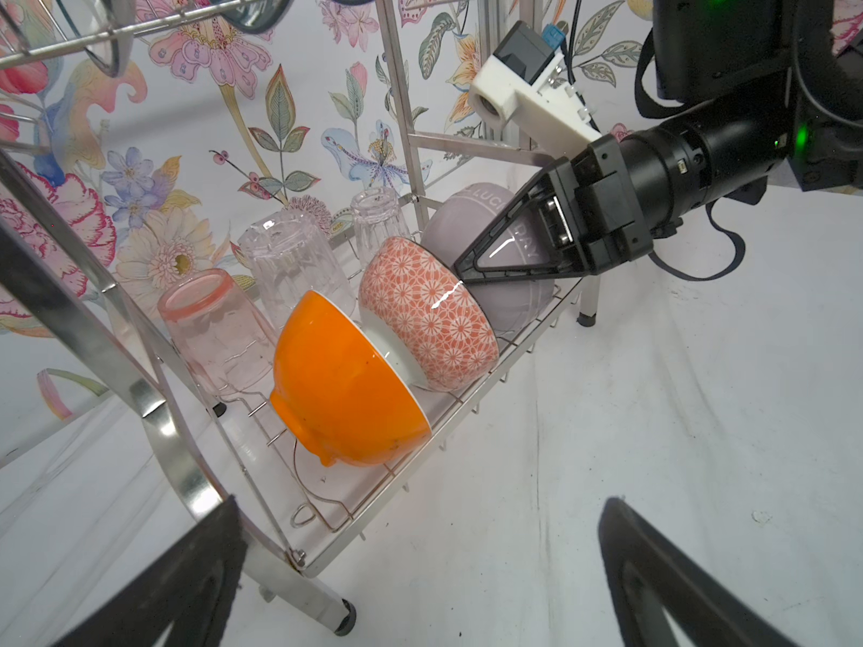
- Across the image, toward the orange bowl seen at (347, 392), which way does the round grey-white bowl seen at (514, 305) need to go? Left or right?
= left
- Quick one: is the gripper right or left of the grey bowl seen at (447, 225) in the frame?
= left
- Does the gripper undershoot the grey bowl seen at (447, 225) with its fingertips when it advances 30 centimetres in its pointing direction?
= No.
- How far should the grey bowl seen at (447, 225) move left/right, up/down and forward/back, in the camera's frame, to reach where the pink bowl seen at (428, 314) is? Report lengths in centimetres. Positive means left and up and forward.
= 1.5, -6.1, -4.8
